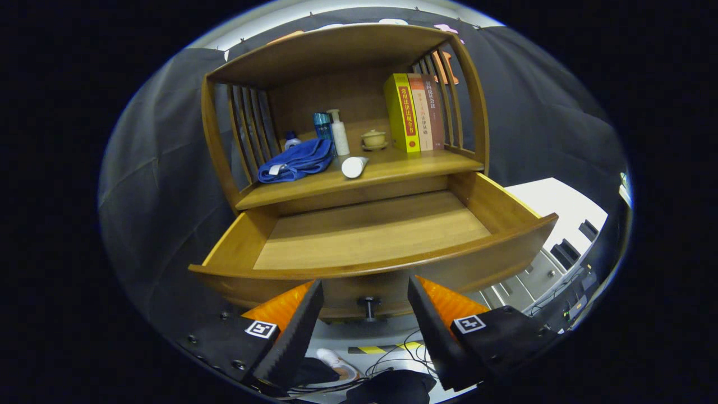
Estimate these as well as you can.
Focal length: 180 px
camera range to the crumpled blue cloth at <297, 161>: 39.7 cm
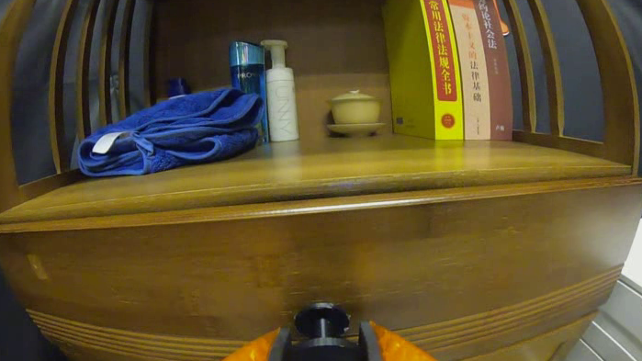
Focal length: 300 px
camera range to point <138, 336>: 13.6 cm
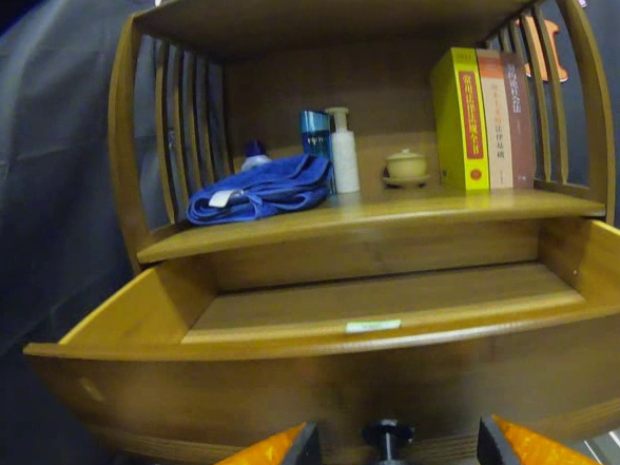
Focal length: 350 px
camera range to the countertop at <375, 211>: 36.3 cm
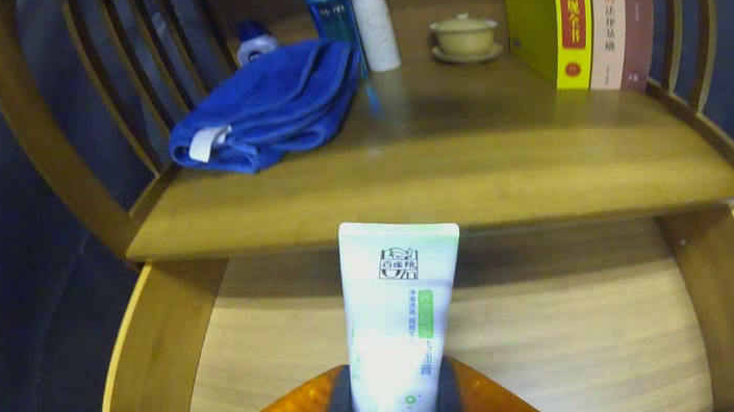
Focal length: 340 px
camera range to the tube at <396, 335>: 11.4 cm
